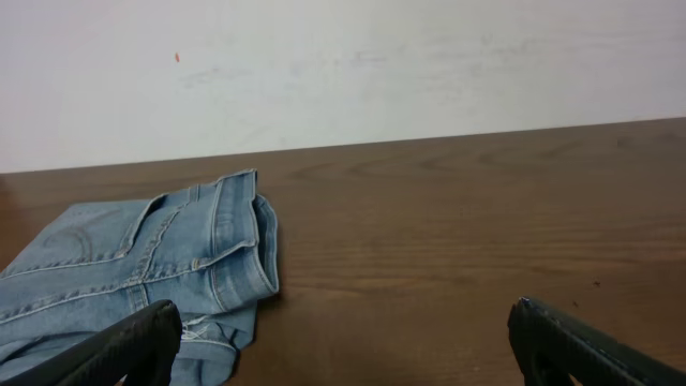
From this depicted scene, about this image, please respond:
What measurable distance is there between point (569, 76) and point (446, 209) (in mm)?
355

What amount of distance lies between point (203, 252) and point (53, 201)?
1.272ft

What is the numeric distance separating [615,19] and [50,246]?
0.80m

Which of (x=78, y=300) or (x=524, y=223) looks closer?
(x=78, y=300)

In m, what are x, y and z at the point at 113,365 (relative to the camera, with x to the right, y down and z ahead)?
(-0.046, 0.034, 0.069)

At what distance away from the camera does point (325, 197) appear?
46.8cm

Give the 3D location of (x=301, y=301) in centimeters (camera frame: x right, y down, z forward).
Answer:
(-4.0, 9.9, 31.7)

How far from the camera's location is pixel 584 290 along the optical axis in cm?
30.9

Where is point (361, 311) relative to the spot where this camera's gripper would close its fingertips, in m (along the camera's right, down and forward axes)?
(0.015, 0.069, 0.208)

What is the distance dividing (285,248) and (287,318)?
0.10 meters

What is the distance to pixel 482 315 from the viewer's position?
293 mm

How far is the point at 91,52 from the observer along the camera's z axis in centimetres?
51.1

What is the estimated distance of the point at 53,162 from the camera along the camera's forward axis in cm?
58.8

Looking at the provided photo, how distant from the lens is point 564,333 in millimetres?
73

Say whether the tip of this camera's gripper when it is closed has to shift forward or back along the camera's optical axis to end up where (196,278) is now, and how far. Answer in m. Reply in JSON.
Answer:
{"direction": "forward", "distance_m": 0.166}

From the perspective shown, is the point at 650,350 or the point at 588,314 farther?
the point at 588,314

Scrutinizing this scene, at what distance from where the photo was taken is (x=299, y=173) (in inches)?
20.99

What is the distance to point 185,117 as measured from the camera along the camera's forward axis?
56.4cm

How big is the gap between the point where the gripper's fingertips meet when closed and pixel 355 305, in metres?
0.23

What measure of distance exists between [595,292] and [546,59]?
404 millimetres

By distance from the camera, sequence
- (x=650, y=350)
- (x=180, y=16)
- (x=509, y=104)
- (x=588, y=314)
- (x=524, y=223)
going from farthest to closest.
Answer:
(x=509, y=104) → (x=180, y=16) → (x=524, y=223) → (x=588, y=314) → (x=650, y=350)

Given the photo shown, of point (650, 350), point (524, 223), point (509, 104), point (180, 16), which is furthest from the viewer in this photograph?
point (509, 104)

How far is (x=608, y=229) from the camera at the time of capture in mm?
379

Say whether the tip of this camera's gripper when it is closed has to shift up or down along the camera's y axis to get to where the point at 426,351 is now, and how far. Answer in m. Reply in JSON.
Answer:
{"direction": "down", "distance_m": 0.088}

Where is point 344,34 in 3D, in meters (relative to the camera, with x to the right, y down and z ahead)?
(-0.002, -0.236, 0.517)

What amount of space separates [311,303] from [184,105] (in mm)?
408

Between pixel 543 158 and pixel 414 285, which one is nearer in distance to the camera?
pixel 414 285
